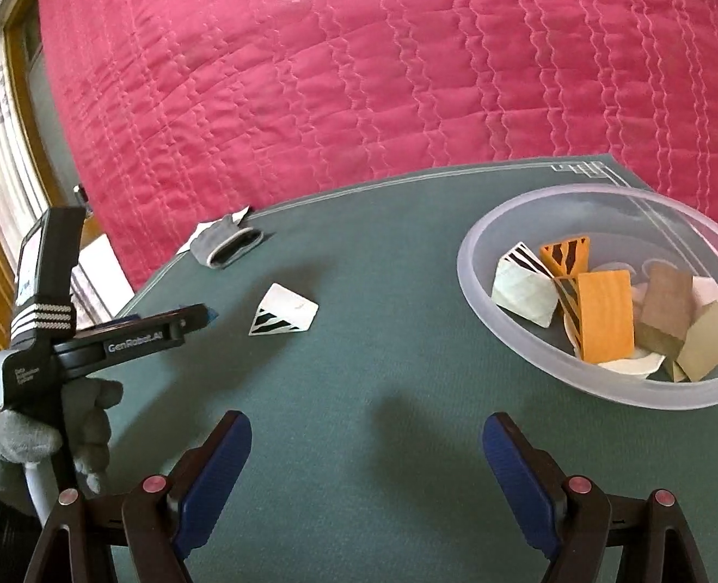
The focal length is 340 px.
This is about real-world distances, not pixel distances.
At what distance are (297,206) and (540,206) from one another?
388mm

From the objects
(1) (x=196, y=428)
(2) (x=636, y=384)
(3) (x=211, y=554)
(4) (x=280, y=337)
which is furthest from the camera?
(4) (x=280, y=337)

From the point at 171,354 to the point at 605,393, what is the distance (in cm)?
33.7

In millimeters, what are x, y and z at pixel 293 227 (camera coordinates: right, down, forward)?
(-89, -88, 449)

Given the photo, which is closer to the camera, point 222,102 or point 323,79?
point 323,79

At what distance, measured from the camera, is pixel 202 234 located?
1.738 feet

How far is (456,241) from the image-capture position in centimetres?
28.7

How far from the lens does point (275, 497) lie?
14.1 cm

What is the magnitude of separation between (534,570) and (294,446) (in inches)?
5.26

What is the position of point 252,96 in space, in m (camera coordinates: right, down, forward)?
(-0.183, -0.341, 0.488)

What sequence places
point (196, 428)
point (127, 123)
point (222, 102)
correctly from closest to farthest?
point (196, 428) < point (222, 102) < point (127, 123)

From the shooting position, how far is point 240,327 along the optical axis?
0.283 meters

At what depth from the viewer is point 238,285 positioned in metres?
0.358

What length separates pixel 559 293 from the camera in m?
0.146

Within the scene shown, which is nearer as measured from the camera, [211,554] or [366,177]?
[211,554]

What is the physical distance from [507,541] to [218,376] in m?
0.222

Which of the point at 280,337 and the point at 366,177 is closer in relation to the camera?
the point at 280,337

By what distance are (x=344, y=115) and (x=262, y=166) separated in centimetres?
17.8

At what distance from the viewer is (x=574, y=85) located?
346 millimetres

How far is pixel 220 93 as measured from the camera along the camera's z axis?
49.6 cm

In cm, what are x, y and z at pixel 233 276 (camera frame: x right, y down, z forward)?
(-15.1, -2.0, 38.4)

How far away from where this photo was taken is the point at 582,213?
0.231 meters

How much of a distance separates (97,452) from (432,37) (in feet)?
1.914
